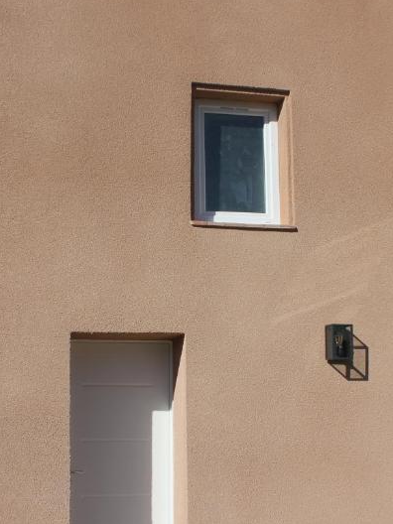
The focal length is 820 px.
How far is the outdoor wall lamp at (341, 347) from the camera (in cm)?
693.8
